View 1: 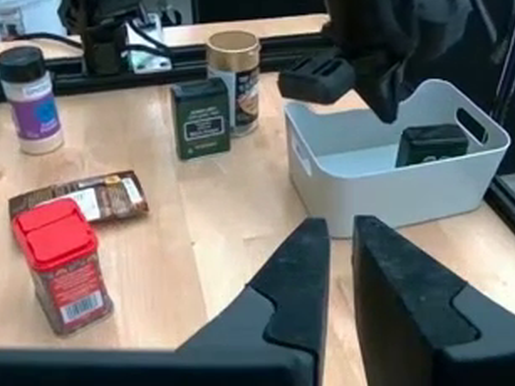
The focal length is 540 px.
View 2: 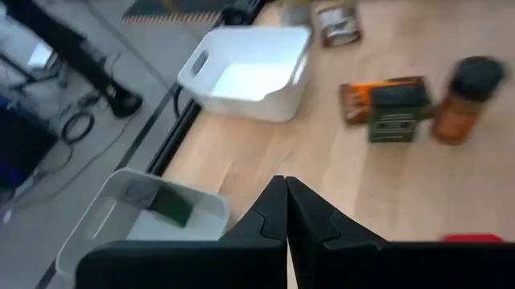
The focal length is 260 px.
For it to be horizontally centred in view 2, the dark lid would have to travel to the left.
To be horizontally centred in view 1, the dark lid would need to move right.
